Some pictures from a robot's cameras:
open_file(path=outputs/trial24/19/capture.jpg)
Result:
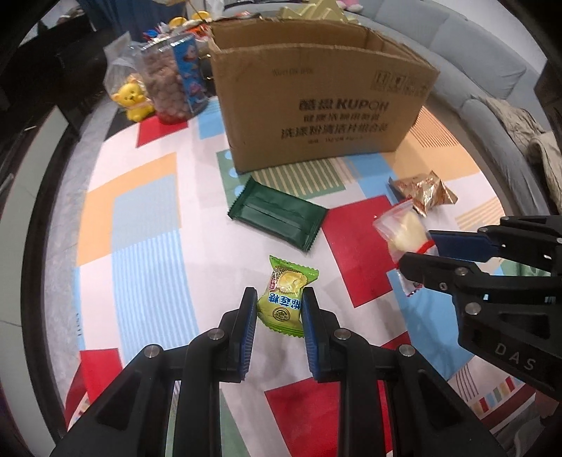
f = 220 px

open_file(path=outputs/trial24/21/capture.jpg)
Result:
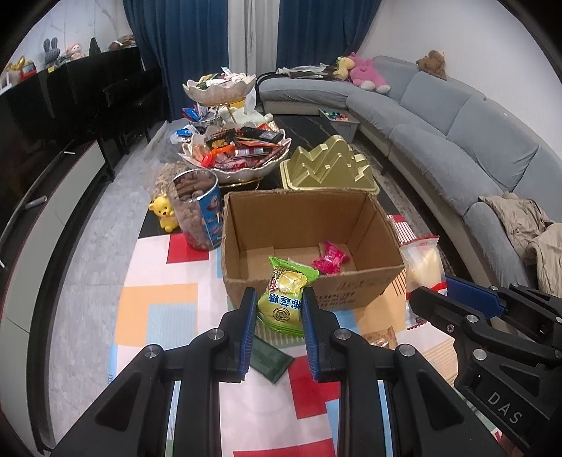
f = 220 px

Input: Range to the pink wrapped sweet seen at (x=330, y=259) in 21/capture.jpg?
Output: Roughly 376 mm.
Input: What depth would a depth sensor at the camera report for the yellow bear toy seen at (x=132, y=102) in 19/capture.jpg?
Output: Its depth is about 268 mm.
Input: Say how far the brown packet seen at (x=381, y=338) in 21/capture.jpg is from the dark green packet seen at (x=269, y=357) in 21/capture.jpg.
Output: Best guess: 182 mm.
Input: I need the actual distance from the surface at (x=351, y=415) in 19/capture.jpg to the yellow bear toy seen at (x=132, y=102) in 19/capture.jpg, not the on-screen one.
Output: It comes to 472 mm.
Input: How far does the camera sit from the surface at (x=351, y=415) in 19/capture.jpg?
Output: The camera is 41 mm from the surface at (x=351, y=415) in 19/capture.jpg.
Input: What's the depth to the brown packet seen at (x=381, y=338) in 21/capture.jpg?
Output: Depth: 294 mm.
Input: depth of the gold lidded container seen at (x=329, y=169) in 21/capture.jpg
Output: 393 mm.
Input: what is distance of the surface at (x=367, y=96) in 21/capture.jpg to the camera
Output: I'd say 1439 mm.
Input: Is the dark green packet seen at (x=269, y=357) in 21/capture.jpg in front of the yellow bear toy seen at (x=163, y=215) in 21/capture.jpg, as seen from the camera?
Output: yes
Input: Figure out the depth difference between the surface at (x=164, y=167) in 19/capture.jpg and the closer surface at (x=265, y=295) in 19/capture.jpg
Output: About 141 mm.
